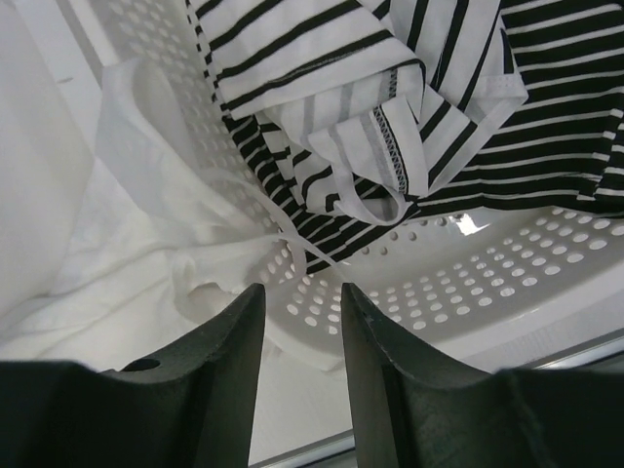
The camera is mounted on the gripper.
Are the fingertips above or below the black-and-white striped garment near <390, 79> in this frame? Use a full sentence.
In the frame, the fingertips are below the black-and-white striped garment near <390, 79>.
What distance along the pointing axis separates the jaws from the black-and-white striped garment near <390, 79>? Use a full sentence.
The forward offset of the black-and-white striped garment near <390, 79> from the gripper's fingertips along the tool axis is 9.5 cm.
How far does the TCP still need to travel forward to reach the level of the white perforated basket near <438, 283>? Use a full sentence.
Only counting the approach direction, the white perforated basket near <438, 283> is forward of the fingertip plane by 4.4 cm.
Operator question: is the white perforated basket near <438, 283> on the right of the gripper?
Yes.
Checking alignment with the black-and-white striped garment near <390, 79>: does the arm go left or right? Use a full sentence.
The black-and-white striped garment near <390, 79> lies to the gripper's right.
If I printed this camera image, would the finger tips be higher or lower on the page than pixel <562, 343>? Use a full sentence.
In the camera image, the finger tips appear higher than pixel <562, 343>.
